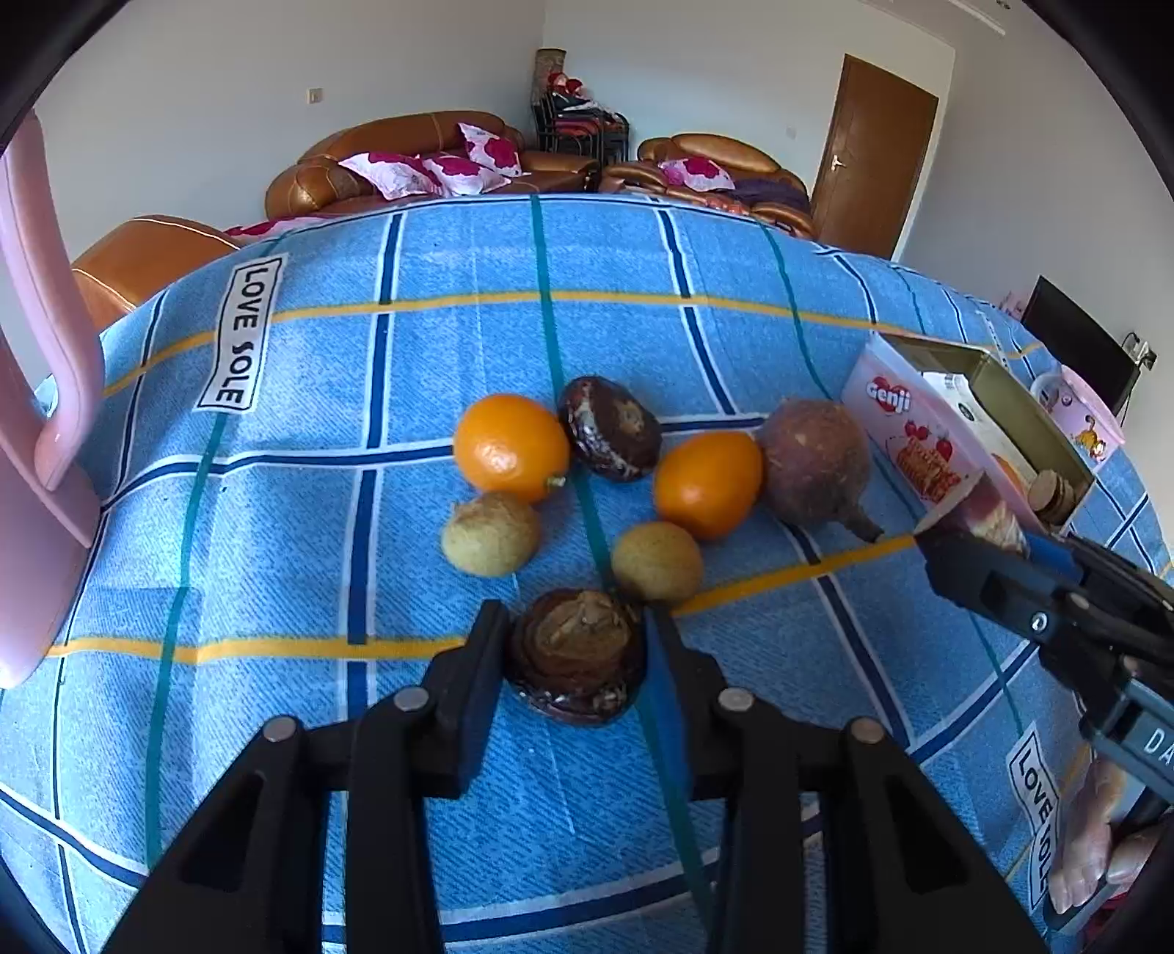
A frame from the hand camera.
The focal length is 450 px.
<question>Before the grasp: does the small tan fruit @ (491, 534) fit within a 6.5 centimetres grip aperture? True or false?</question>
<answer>true</answer>
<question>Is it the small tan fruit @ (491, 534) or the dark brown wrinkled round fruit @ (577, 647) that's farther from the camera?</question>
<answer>the small tan fruit</answer>
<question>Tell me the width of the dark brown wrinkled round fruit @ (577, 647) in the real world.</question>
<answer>3.3 centimetres</answer>
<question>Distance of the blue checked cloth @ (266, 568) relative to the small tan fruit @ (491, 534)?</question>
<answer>7.6 centimetres</answer>
